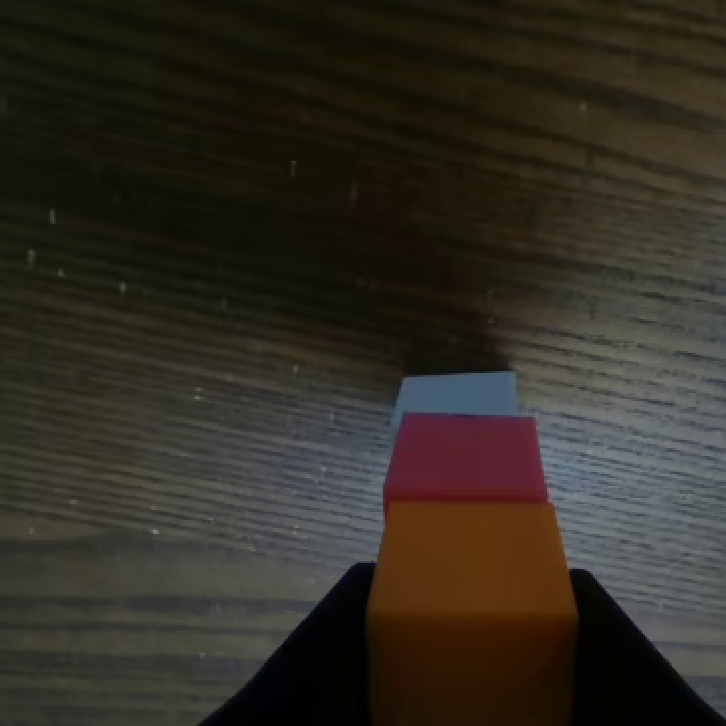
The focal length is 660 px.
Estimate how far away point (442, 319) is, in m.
0.146
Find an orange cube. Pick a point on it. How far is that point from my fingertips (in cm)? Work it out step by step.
Where the fingertips would meet: pixel (463, 606), depth: about 9.6 cm
Orange cube: pixel (472, 618), depth: about 7.8 cm
Forward = object depth - fingertip depth = 7.8 - 9.6 = -1.8 cm
Right of the fingertips: about 0.1 cm
Down from the fingertips: about -0.5 cm
Straight-line distance = sqrt(forward^2 + right^2 + down^2) = sqrt((-1.8)^2 + 0.1^2 + (-0.5)^2) = 1.9 cm
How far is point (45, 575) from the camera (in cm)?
17.3
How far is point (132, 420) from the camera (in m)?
0.156
